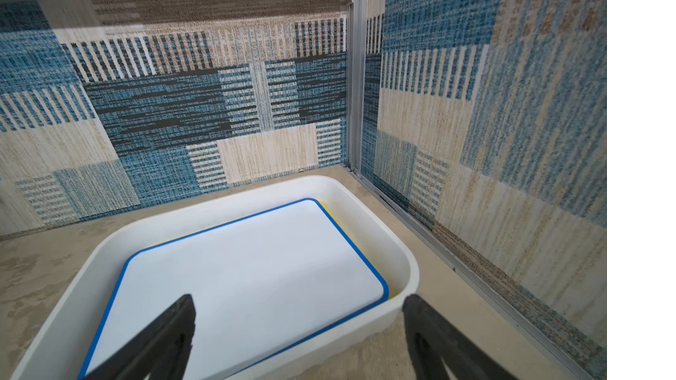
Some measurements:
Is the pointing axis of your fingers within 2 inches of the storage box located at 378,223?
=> No.
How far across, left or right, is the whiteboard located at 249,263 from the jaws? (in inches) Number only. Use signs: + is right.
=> -2.9
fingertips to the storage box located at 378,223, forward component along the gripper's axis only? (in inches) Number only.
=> 6.4
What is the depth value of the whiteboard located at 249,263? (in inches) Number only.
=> 11.7
